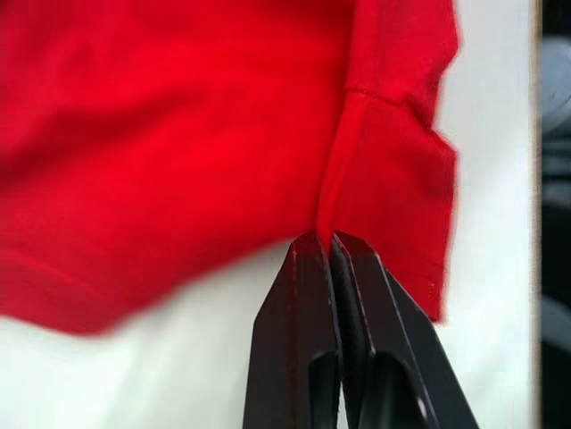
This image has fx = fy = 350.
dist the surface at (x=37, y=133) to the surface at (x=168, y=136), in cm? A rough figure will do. About 4 cm apart.
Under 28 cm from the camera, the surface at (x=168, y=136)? yes
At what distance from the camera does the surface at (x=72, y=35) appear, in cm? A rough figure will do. Approximately 12 cm.
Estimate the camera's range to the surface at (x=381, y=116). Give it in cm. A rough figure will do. That's 10 cm.
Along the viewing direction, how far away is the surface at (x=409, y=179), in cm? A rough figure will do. Roughly 11 cm.
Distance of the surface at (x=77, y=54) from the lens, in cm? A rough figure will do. Close to 12 cm.
